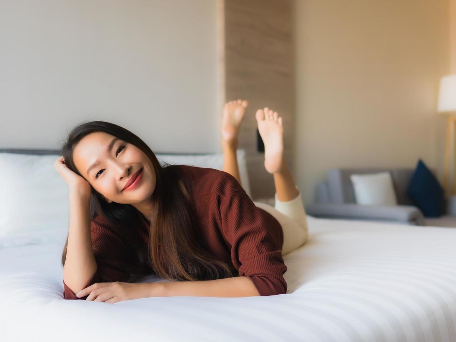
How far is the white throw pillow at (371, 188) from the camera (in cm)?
375.4
